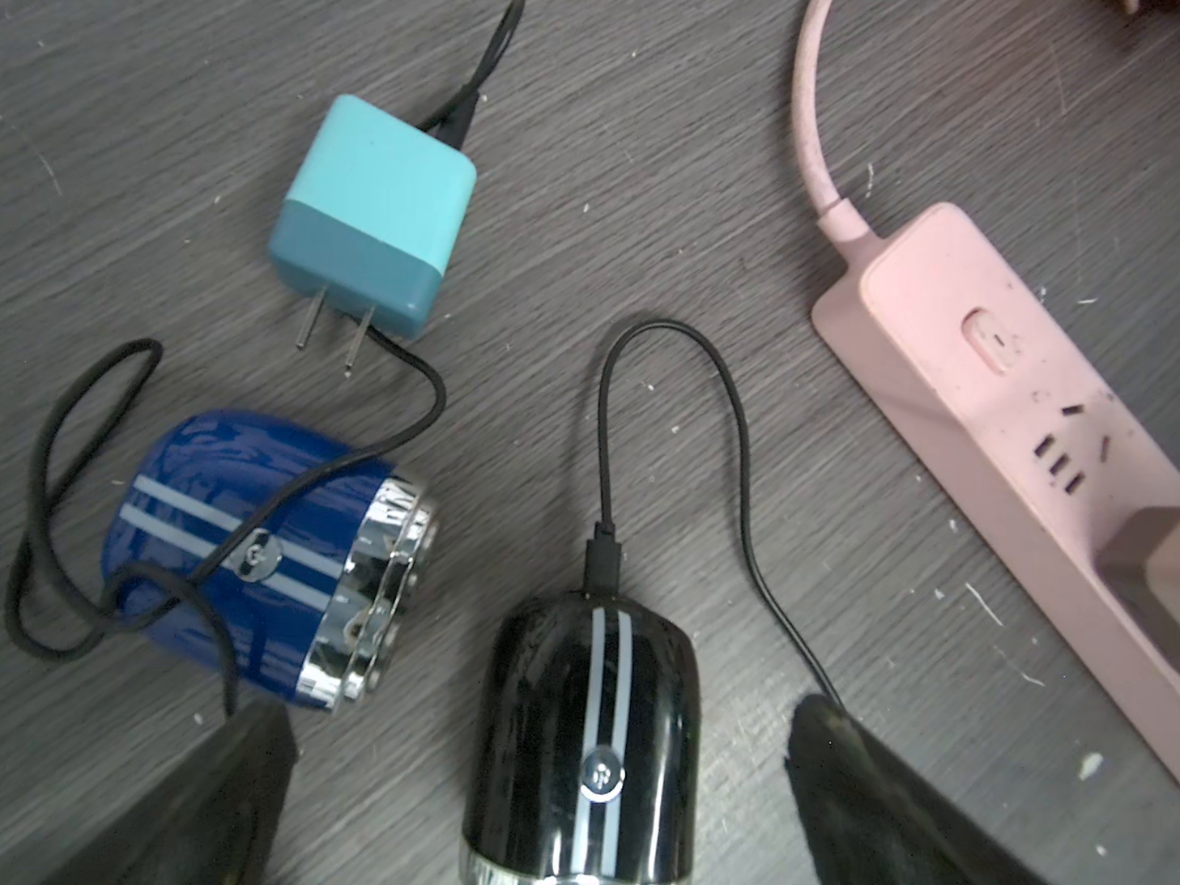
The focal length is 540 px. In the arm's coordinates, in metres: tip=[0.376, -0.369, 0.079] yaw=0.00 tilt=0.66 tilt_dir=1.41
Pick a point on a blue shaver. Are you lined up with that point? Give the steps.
Blue shaver: pixel (278, 550)
Going straight down, the gripper lands at: (512, 679)
Gap right in the picture ≈ -0.052 m
Gap up in the picture ≈ 0.028 m
Picture right, in the arm's axes = (cos(yaw), sin(yaw)) = (cos(0.00), sin(0.00)) = (1.000, 0.000)
Picture up, in the arm's axes = (-sin(yaw), cos(yaw)) = (0.000, 1.000)
Move = gap right · picture right + gap up · picture up = -0.052 · (1.000, 0.000) + 0.028 · (0.000, 1.000) = (-0.052, 0.028) m
Target = tip + move = (0.376, -0.369) + (-0.052, 0.028) = (0.324, -0.341) m
Distance to move = √((-0.052)² + 0.028²) = 0.059 m
Lined up (within 0.02 m)? 0.059 ≥ 0.02, so no
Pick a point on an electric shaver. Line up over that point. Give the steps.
Electric shaver: pixel (585, 737)
Going straight down, the gripper lands at: (512, 679)
Gap right in the picture ≈ 0.015 m
Gap up in the picture ≈ -0.010 m
Picture right, in the arm's axes = (cos(yaw), sin(yaw)) = (cos(0.00), sin(0.00)) = (1.000, 0.000)
Picture up, in the arm's axes = (-sin(yaw), cos(yaw)) = (0.000, 1.000)
Move = gap right · picture right + gap up · picture up = 0.015 · (1.000, 0.000) + (-0.010) · (0.000, 1.000) = (0.015, -0.010) m
Target = tip + move = (0.376, -0.369) + (0.015, -0.010) = (0.391, -0.379) m
Distance to move = √(0.015² + (-0.010)²) = 0.018 m
Lined up before moving (within 0.02 m)? 0.018 < 0.02, so yes
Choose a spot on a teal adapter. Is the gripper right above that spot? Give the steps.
Teal adapter: pixel (367, 223)
Going straight down, the gripper lands at: (512, 679)
Gap right in the picture ≈ -0.037 m
Gap up in the picture ≈ 0.101 m
Picture right, in the arm's axes = (cos(yaw), sin(yaw)) = (cos(0.00), sin(0.00)) = (1.000, 0.000)
Picture up, in the arm's axes = (-sin(yaw), cos(yaw)) = (0.000, 1.000)
Move = gap right · picture right + gap up · picture up = -0.037 · (1.000, 0.000) + 0.101 · (0.000, 1.000) = (-0.037, 0.101) m
Target = tip + move = (0.376, -0.369) + (-0.037, 0.101) = (0.339, -0.268) m
Distance to move = √((-0.037)² + 0.101²) = 0.108 m
Lined up (within 0.02 m)? 0.108 ≥ 0.02, so no
